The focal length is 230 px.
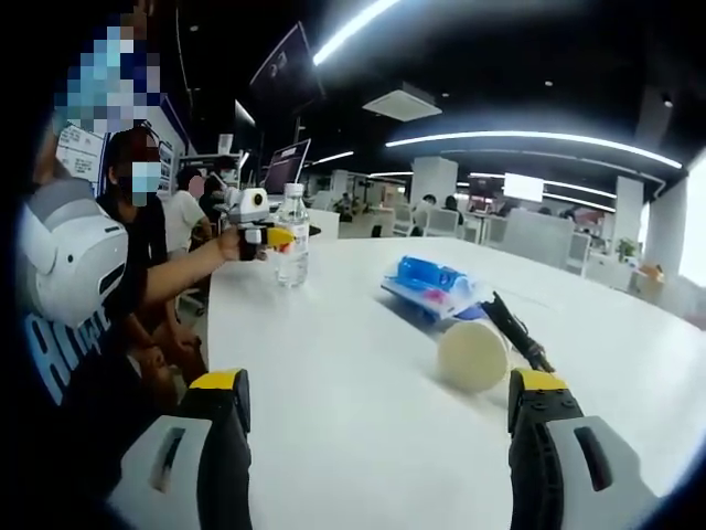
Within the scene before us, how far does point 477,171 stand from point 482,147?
616mm

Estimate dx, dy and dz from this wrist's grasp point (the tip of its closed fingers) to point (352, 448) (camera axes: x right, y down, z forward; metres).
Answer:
(-0.029, 0.079, 0.008)

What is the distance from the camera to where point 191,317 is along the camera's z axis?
1.41 metres

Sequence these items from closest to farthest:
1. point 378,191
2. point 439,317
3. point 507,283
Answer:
point 439,317 < point 507,283 < point 378,191

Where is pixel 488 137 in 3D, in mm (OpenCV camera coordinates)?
(2309, -2688, 3853)

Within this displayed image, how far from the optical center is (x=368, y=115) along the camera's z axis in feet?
12.62

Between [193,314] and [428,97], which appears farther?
[428,97]

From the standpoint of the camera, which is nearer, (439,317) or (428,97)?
(439,317)

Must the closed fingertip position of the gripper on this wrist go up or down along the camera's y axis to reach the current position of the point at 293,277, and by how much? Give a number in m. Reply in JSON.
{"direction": "up", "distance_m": 0.039}

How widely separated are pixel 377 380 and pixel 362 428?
6.3 centimetres

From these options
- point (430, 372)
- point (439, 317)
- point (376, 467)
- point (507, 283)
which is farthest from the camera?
point (507, 283)

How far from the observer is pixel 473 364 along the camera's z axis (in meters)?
0.19

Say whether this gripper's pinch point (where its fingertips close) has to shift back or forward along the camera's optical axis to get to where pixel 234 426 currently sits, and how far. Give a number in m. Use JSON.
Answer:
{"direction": "back", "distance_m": 0.067}

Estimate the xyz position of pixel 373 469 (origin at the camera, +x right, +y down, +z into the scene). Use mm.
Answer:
(-2, 141, 118)

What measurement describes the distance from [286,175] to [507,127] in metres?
4.22

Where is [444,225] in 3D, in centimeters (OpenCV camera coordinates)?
(98.0, -61.0, 321.9)

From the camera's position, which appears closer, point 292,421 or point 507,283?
point 292,421

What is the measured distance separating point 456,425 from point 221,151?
5139 millimetres

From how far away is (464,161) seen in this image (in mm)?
4853

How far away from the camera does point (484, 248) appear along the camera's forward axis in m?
1.07

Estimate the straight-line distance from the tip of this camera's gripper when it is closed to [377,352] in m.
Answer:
0.14

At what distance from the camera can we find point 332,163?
518.9 cm

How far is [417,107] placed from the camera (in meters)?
2.98

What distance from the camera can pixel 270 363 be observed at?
0.708ft

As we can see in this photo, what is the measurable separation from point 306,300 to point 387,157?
5.47 m

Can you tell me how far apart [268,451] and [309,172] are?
5.82 meters

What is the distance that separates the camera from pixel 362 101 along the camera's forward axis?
327.2 cm
